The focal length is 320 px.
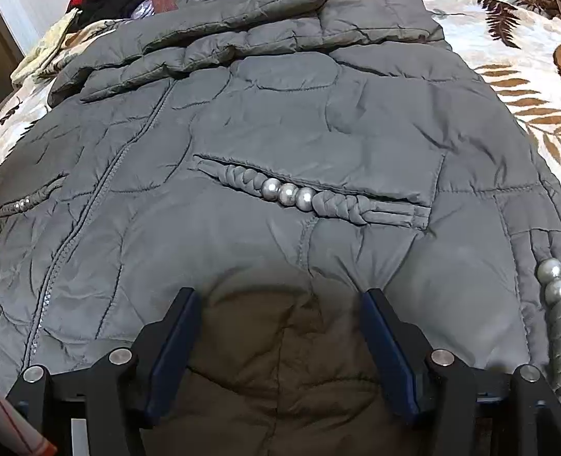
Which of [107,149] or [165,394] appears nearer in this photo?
[165,394]

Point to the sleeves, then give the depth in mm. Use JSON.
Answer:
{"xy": [233, 44], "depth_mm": 269}

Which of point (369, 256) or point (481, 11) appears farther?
point (481, 11)

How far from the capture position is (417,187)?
143mm

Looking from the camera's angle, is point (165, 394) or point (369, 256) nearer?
point (165, 394)

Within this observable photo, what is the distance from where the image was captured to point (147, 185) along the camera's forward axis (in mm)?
188

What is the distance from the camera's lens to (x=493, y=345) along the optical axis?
0.292 ft

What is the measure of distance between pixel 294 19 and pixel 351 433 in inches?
12.81

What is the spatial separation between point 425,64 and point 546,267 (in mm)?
178

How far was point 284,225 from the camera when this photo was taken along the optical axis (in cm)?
15.3

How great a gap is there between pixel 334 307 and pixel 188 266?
70mm

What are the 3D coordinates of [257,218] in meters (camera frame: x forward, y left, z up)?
(0.157, 0.011, 0.005)

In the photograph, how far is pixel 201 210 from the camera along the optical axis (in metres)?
0.17

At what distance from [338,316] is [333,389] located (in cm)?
2.9

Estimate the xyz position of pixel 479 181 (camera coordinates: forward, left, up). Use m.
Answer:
(0.132, -0.097, 0.021)

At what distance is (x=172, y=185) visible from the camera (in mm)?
182

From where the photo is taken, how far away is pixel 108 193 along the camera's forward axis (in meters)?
0.19

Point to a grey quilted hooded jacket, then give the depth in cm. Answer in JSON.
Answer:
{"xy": [285, 112], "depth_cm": 21.0}

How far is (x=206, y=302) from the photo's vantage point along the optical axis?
132mm
